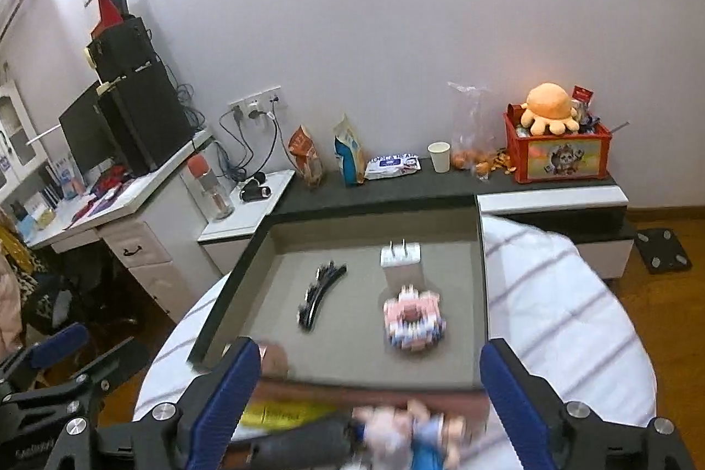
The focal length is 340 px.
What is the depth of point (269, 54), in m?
1.020
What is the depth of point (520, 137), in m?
0.881
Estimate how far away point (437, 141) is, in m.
1.169
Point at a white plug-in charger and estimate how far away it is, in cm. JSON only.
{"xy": [400, 261], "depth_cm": 32.9}
